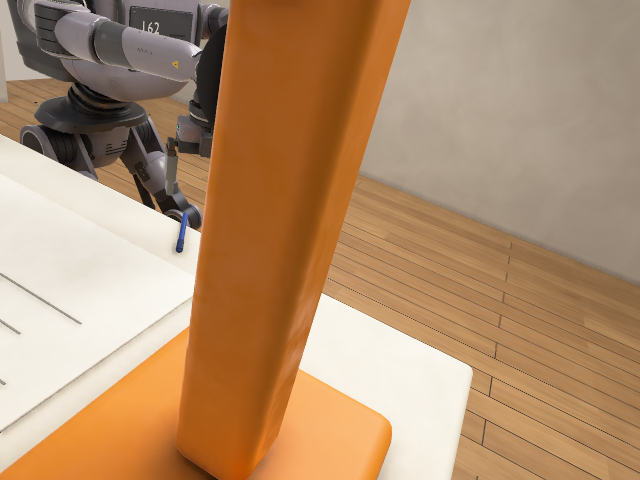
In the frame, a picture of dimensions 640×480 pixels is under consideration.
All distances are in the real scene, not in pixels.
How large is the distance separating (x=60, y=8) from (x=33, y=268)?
1.366ft

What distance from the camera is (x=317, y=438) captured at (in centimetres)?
50.7

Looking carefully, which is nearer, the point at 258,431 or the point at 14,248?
the point at 258,431

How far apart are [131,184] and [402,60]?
80.39 inches

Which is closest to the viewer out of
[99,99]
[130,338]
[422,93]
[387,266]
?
[130,338]

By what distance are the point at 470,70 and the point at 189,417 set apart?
312.6cm

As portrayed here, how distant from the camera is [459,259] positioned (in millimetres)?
2721

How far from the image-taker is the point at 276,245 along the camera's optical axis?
29.1 cm

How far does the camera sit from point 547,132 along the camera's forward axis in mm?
2934

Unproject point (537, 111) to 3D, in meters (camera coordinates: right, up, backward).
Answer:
(1.447, 0.855, -2.915)

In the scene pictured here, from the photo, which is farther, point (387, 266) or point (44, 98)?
point (44, 98)

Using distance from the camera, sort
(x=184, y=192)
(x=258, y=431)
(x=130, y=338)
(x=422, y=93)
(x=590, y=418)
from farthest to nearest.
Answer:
(x=422, y=93)
(x=184, y=192)
(x=590, y=418)
(x=130, y=338)
(x=258, y=431)

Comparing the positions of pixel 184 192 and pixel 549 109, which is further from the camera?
pixel 549 109

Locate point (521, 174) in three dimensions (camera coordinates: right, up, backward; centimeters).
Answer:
(142.4, 46.3, -309.5)

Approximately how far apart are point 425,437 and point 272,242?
45.3 centimetres

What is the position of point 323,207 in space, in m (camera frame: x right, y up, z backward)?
(0.002, 0.021, -0.284)

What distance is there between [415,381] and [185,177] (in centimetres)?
239.1

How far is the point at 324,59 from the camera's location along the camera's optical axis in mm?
233

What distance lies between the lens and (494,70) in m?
2.934

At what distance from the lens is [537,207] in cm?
313.0

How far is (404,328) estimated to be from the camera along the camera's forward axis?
199.2cm

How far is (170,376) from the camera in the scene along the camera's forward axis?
53.1cm

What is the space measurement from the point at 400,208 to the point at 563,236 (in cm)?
117.1
